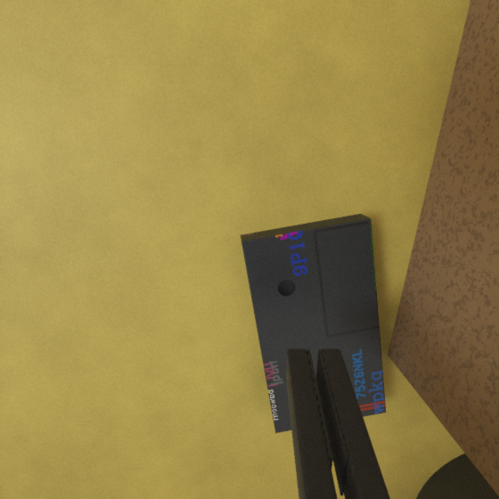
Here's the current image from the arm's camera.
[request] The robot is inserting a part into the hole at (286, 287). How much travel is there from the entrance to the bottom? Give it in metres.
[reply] 0.003
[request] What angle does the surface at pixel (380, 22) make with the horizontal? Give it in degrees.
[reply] 0
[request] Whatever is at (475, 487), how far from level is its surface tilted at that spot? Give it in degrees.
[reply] 83
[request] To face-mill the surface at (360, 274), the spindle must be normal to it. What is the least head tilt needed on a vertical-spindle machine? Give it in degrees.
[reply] 0
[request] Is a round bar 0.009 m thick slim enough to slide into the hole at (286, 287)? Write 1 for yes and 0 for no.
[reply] 0
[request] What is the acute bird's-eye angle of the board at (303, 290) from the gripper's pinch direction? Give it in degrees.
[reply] 81
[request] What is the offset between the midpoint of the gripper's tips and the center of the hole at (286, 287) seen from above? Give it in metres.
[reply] 0.012
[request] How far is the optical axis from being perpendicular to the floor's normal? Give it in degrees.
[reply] 74
